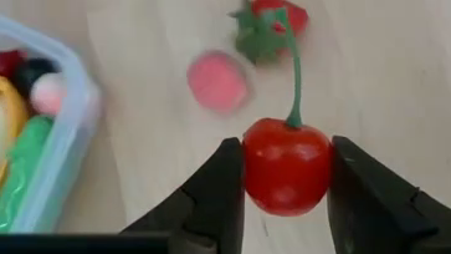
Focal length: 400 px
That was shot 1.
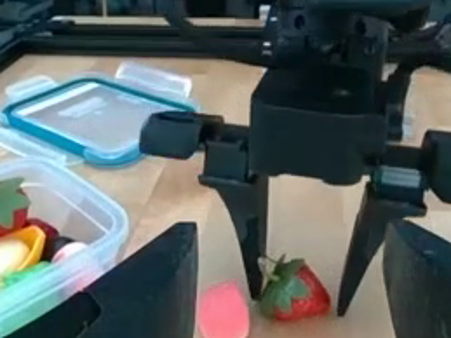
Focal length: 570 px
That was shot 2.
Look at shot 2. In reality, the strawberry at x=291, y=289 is 3.4 cm wide.
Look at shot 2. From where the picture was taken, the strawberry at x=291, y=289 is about 29.7 cm away.
